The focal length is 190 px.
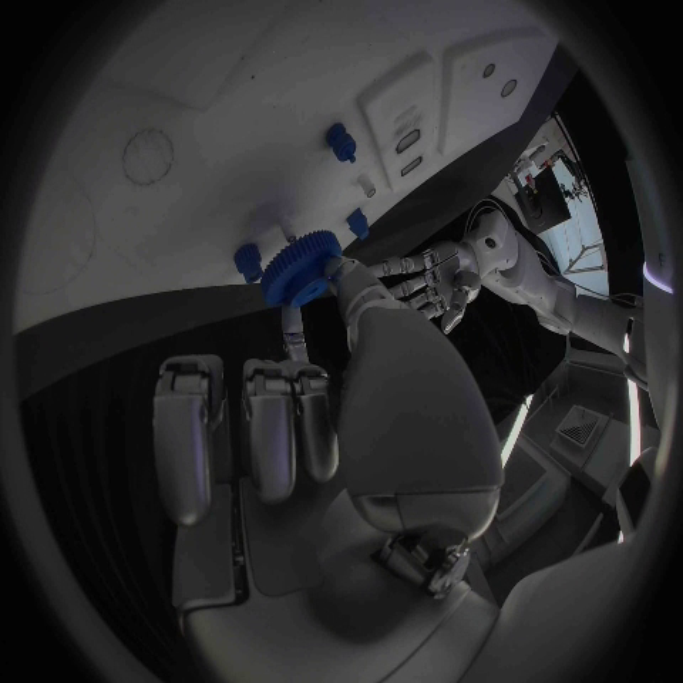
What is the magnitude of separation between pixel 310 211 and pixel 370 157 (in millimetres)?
63

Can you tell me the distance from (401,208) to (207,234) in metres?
0.27

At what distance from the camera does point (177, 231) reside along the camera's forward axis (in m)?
0.08

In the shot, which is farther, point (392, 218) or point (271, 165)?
point (392, 218)

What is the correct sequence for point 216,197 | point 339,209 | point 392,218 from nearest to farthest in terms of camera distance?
point 216,197, point 339,209, point 392,218

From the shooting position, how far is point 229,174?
7.9 cm

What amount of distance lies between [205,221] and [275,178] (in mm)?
49

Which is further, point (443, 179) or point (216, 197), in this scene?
point (443, 179)

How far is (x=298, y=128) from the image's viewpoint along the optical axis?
0.08 meters

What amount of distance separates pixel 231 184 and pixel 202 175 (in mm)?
19

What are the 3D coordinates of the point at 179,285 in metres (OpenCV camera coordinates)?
(-0.125, -0.035, 0.120)

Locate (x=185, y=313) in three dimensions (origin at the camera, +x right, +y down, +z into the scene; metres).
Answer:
(-0.155, -0.022, 0.160)

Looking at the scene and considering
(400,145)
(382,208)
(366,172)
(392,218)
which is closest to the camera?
(400,145)

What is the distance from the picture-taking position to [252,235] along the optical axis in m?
0.14

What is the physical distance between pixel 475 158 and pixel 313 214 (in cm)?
27.5

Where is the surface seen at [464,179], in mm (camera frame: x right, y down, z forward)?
(236, -237, 259)

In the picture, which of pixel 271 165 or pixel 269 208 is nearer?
pixel 271 165

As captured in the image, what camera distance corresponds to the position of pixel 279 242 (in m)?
0.17

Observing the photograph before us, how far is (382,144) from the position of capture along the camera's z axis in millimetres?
110

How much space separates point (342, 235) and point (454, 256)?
18.6 cm

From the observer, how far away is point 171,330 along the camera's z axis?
0.541 feet

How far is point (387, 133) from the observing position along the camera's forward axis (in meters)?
0.10

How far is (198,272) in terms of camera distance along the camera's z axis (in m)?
0.12
